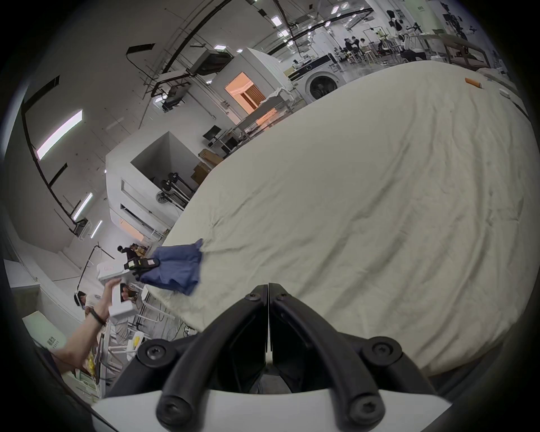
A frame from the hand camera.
Has pixel column 408, row 185 got more than 350 mm of space between it and the camera?
=> no
What depth does the camera see pixel column 177, row 117 at?
=> 4758 mm
What is the distance between the camera and pixel column 193, row 142?
=> 5195 mm
Please report the distance between the lens and pixel column 232, row 241.
=> 376 mm
What's the range from the camera to pixel column 231, row 266?
=> 322 mm
Depth of pixel column 234, row 174 from the viewer?
=> 761 mm
depth of pixel column 349, row 154
=> 293 mm
